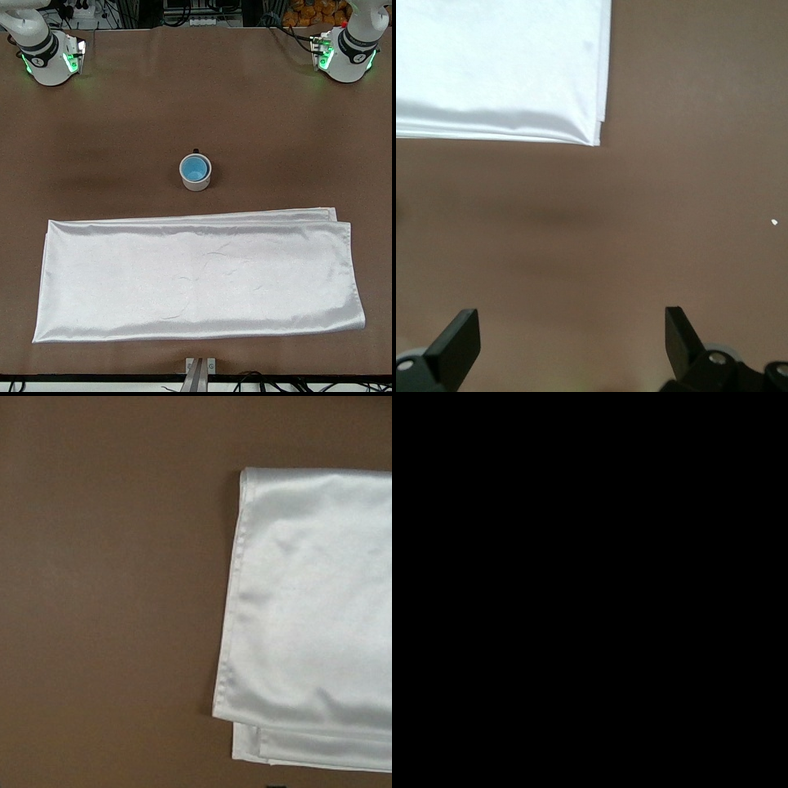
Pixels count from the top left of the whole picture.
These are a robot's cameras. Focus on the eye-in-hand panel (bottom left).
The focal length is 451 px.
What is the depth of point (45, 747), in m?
0.57
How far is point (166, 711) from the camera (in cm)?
56.4
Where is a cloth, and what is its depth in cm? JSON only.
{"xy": [390, 620], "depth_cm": 54.2}
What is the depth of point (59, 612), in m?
0.56
